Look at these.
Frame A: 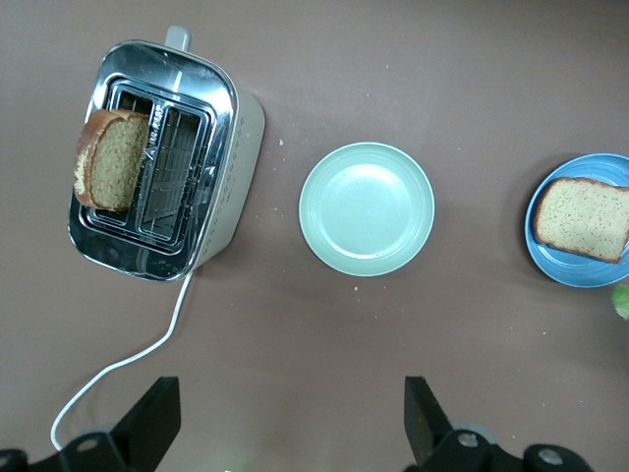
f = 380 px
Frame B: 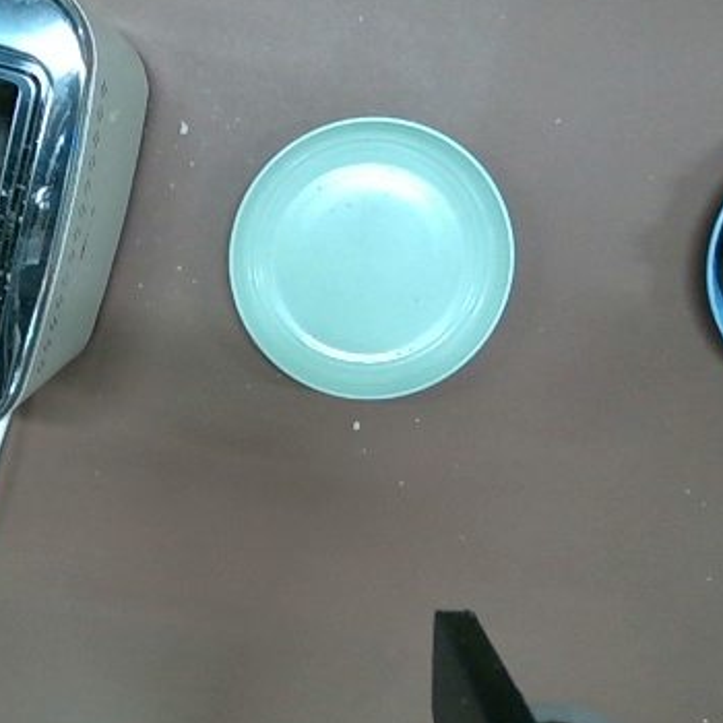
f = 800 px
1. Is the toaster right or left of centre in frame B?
left
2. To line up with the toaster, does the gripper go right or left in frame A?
left
